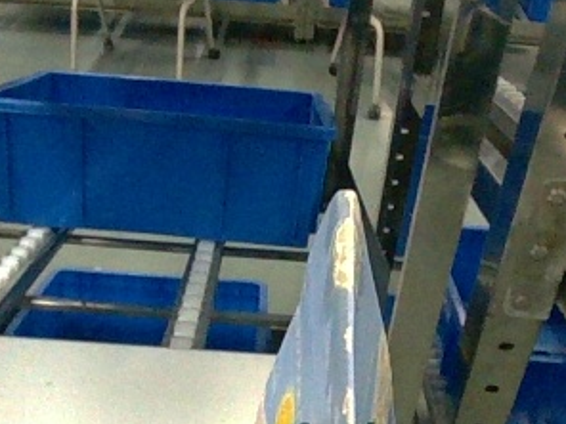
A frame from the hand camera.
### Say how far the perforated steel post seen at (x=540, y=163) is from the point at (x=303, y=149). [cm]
The real-world distance between the perforated steel post seen at (x=540, y=163) and the point at (x=303, y=149) is approximately 47.7 centimetres.

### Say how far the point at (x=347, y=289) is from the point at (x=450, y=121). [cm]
The real-world distance between the point at (x=347, y=289) and the point at (x=450, y=121) is approximately 44.3 centimetres.

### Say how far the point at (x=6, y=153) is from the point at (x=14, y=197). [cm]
The real-world distance between the point at (x=6, y=153) and the point at (x=14, y=197) is approximately 6.2 centimetres.

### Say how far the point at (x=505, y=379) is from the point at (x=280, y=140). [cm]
The real-world distance between the point at (x=505, y=379) and the point at (x=280, y=140) is approximately 45.9 centimetres.

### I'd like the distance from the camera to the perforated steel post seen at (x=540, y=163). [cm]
The camera is separated from the perforated steel post seen at (x=540, y=163) by 57.7 centimetres.

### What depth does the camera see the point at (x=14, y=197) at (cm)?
The point at (x=14, y=197) sits 104.2 centimetres from the camera.

